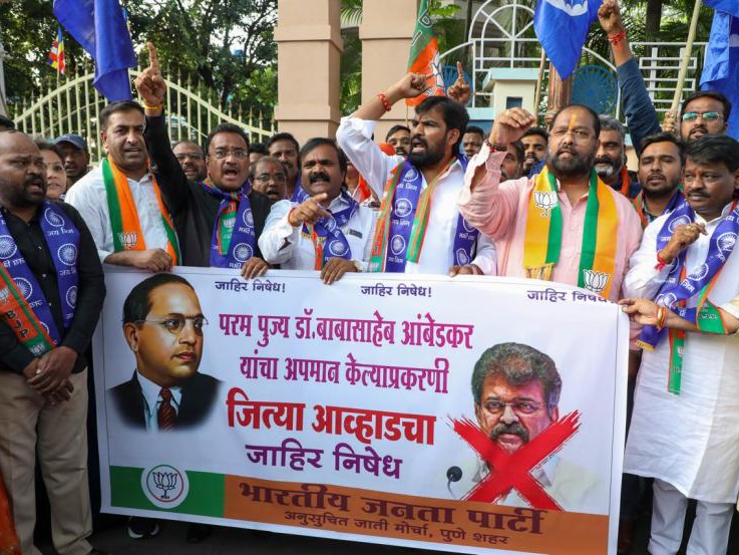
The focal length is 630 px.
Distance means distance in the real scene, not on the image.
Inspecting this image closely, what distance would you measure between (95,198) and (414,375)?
187 cm

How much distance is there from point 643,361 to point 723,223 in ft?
2.33

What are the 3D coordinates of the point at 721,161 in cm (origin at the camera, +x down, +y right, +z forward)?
(-49, 150, 263)

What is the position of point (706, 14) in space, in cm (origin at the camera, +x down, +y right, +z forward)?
(-557, 715, 1312)

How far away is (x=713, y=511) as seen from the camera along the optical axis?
2.73 m

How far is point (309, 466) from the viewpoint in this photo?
2.95m

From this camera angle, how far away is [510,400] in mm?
2730

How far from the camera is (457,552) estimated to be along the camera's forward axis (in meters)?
2.82

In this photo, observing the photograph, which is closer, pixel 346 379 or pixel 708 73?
pixel 346 379

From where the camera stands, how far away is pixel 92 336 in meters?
3.15

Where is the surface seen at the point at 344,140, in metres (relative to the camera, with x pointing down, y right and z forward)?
(-0.73, -0.13, 3.36)

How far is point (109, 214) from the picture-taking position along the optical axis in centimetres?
328

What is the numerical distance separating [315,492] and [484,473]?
797 millimetres

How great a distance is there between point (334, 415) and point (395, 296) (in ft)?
2.05

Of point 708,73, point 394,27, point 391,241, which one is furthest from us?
point 394,27

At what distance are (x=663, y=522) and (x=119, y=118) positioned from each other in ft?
10.9

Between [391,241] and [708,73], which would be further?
[708,73]

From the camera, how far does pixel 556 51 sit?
4.21 meters

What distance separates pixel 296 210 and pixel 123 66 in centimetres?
251

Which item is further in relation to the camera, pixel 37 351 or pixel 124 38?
pixel 124 38

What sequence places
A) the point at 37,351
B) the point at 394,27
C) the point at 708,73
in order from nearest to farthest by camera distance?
the point at 37,351
the point at 708,73
the point at 394,27

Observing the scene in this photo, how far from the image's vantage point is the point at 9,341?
2694mm

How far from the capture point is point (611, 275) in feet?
9.48
